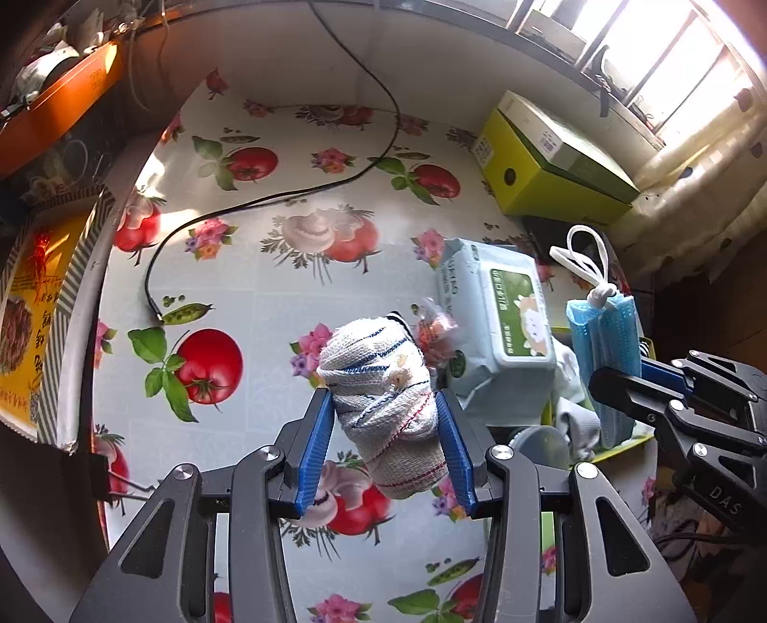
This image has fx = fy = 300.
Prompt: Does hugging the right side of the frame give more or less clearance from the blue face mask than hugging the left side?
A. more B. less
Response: B

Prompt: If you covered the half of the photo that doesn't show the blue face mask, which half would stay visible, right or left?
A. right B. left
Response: A

